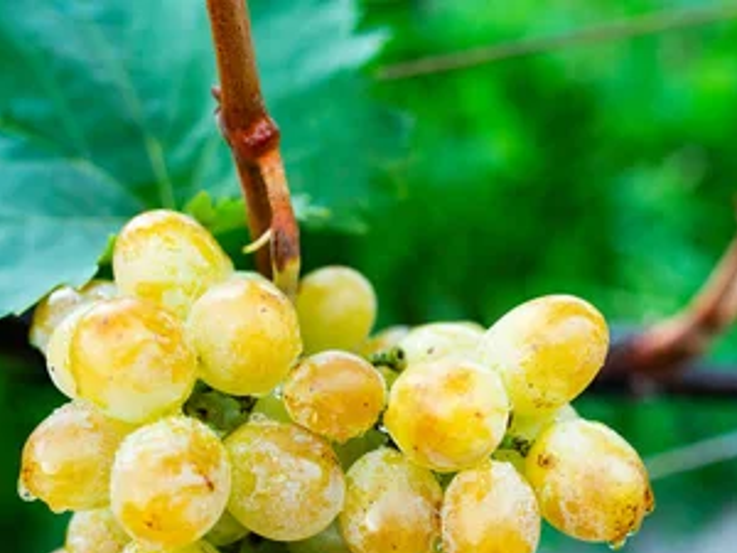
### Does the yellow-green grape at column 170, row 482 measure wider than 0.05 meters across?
no

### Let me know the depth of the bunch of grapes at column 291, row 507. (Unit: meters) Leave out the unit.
0.31

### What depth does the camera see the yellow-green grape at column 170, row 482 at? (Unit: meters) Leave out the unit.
0.30

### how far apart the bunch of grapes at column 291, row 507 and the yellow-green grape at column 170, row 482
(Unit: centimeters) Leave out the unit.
2

